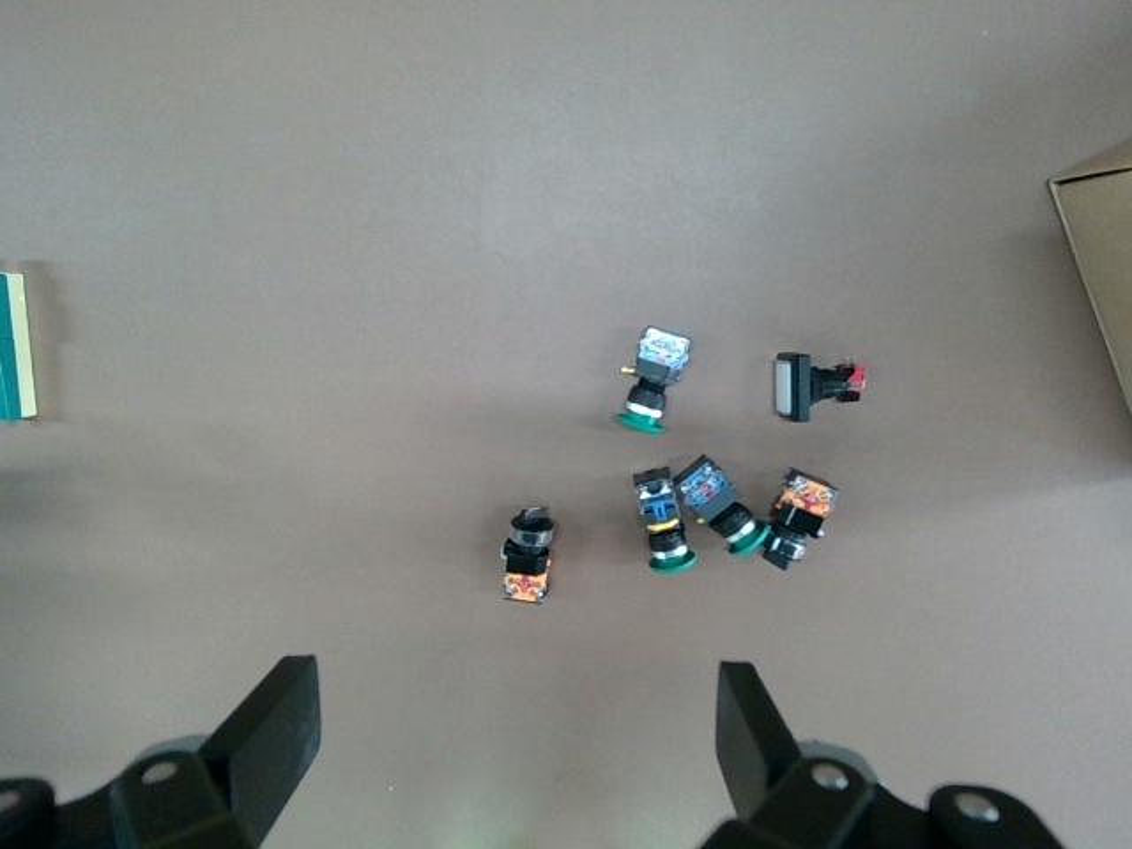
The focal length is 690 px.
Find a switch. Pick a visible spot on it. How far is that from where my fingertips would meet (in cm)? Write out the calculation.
Where the fingertips would meet: at (525, 676), depth ≈ 16.4 cm
Switch: at (16, 345), depth ≈ 55.8 cm
Forward = object depth - fingertip depth = 55.8 - 16.4 = 39.4 cm
Right of the fingertips ≈ -44.5 cm
Down from the fingertips ≈ -12.7 cm
Straight-line distance = √(forward² + right² + down²) = √(39.4² + (-44.5)² + (-12.7)²) = 60.8 cm
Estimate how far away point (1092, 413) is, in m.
0.525
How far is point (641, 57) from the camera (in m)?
0.496
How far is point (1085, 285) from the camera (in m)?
0.504
